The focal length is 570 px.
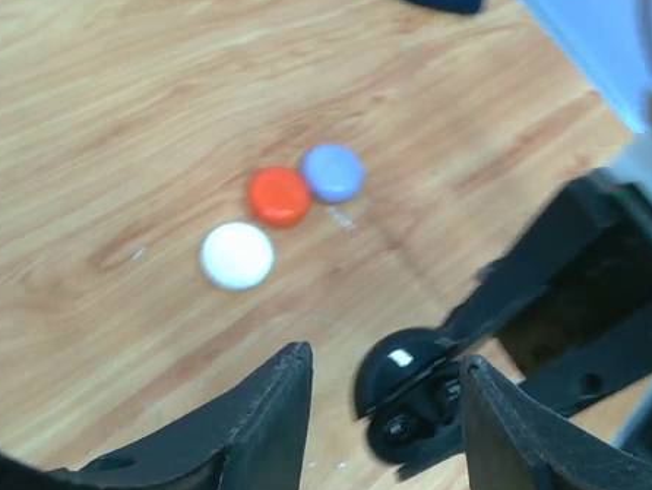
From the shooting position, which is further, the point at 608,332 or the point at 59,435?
the point at 59,435

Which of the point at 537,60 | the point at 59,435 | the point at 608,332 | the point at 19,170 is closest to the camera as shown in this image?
the point at 608,332

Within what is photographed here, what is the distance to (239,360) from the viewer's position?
40.2 centimetres

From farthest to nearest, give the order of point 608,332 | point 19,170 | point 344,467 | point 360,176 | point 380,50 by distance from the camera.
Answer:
point 380,50 > point 360,176 > point 19,170 > point 344,467 > point 608,332

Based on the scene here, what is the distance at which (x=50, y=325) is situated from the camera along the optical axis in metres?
0.38

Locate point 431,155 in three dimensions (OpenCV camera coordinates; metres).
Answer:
(0.099, -0.082, 0.530)

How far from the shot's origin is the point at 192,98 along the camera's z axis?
48.0 cm

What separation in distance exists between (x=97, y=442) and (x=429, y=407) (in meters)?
0.25

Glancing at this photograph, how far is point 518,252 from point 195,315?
262 millimetres

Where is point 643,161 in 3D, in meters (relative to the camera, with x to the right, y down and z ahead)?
(0.110, -0.029, 0.189)

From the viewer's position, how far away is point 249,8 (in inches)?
21.19

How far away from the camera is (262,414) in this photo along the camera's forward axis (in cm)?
9.7

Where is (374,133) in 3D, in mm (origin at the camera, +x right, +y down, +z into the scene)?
(45, -99, 521)

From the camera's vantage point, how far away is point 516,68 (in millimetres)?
616

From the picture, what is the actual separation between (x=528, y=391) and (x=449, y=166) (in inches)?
14.09

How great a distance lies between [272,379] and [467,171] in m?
0.45

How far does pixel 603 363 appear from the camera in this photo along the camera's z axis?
18.6 cm

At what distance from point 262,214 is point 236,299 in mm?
67

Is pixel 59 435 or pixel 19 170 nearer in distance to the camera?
pixel 59 435

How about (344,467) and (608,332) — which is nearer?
(608,332)

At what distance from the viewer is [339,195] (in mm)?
462

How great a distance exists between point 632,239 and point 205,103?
1.230ft

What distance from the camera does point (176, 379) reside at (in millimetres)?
385
